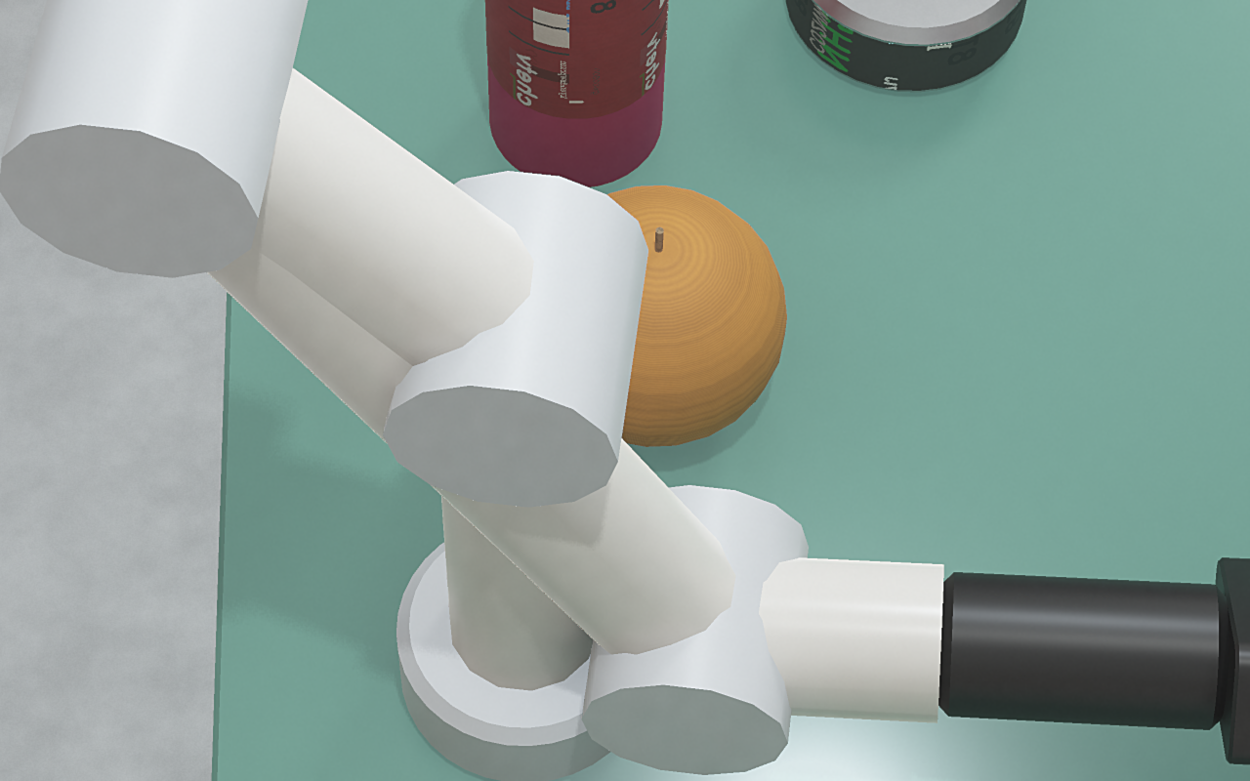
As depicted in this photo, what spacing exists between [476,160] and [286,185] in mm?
342

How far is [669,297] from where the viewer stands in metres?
0.899

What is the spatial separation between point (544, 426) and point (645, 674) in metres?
0.122

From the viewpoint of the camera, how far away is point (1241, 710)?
80.3cm

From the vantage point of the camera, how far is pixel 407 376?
724 mm

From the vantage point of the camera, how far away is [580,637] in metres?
0.862

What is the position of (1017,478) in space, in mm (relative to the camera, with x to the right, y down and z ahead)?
(126, 29, 954)

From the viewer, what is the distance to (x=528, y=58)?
954 mm

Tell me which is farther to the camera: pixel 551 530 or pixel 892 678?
pixel 892 678

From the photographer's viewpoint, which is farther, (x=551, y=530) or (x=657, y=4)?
(x=657, y=4)

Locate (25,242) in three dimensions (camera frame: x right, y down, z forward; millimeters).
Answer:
(-367, -91, 1812)

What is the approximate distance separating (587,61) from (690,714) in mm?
233

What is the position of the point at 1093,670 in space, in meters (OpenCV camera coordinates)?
(0.130, 0.078, 0.821)

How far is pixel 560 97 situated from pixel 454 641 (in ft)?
0.639

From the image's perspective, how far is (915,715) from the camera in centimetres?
83.6

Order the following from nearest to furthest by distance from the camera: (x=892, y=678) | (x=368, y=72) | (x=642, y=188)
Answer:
1. (x=892, y=678)
2. (x=642, y=188)
3. (x=368, y=72)

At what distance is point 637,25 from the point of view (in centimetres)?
94.5

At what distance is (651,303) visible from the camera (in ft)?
2.947

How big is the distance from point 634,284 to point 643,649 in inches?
4.80

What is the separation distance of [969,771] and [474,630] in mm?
163

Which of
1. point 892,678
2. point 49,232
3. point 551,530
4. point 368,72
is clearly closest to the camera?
point 49,232

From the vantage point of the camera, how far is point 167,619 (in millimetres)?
1681

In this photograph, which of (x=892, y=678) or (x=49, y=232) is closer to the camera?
(x=49, y=232)
